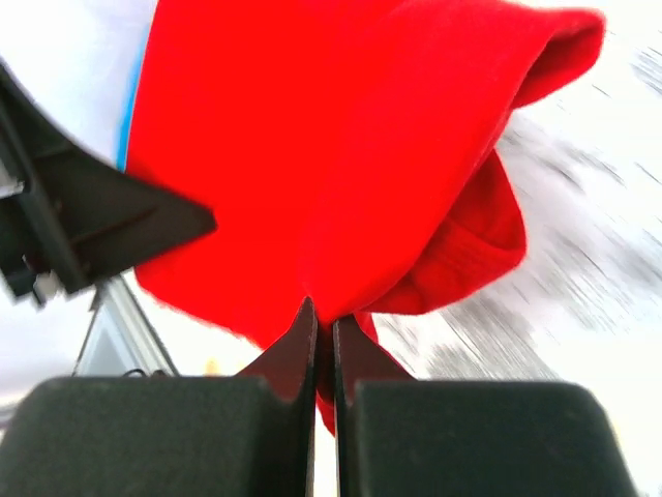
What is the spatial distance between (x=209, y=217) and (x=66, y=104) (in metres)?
0.394

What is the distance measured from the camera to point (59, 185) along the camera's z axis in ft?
0.570

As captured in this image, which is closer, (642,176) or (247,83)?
(247,83)

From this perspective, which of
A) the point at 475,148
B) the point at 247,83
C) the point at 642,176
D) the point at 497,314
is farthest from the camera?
the point at 497,314

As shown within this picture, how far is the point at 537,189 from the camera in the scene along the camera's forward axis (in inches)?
10.60

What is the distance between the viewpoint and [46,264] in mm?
175

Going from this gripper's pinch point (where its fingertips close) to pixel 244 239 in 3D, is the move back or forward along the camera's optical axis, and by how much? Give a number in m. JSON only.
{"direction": "forward", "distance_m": 0.079}

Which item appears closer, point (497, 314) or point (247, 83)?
point (247, 83)

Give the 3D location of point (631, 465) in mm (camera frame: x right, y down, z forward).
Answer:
(175, 124, 234)

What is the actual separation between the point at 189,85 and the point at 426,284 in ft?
0.514

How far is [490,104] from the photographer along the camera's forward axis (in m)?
0.134

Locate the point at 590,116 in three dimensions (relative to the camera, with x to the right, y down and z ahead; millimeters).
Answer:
(162, -85, 252)

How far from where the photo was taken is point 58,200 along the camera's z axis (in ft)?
0.569

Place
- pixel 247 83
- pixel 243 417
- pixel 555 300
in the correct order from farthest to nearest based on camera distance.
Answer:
1. pixel 555 300
2. pixel 247 83
3. pixel 243 417

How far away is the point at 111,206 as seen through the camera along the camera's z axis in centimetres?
19.0

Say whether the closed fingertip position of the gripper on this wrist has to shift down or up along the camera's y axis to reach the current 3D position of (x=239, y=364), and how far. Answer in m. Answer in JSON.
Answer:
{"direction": "down", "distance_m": 0.107}

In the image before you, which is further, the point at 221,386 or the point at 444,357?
the point at 444,357

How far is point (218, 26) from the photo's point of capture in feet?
0.669

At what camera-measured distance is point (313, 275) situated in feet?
0.441

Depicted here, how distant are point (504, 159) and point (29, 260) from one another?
0.281 m

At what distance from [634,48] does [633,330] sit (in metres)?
0.167

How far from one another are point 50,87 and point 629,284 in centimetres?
58.8

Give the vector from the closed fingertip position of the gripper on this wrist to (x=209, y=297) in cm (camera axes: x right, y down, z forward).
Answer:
(-7.0, 0.7, 8.8)

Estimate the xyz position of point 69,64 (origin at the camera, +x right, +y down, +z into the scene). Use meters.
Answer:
(-0.302, -0.217, 0.464)

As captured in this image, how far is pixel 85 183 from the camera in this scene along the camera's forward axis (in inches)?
7.14

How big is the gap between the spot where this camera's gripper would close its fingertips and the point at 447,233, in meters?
0.063

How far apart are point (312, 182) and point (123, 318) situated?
21.55 inches
